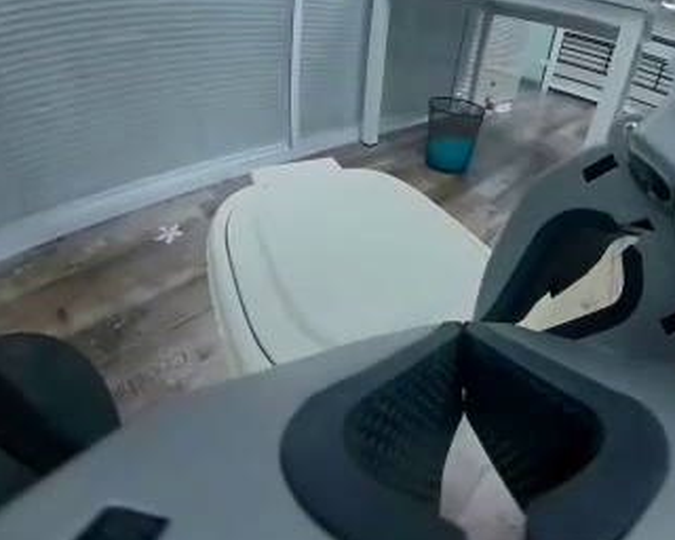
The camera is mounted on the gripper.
Find the depth of the spot at pixel [410, 49]. Report lengths in centimetres. About 123.0 centimetres
The small blue bin @ [454, 133] is less than 60 centimetres from camera, true? Nope
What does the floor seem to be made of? Wood or wood-look planks
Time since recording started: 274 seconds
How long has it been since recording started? It has been 274 seconds since recording started.
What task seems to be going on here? The gripper seems to be near a white object with a lid-like top, but the exact task isn't clear.
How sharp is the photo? Somewhat soft and blurry
The spot at pixel [657, 161] is it farther from camera than the spot at pixel [346, 70]? Nope
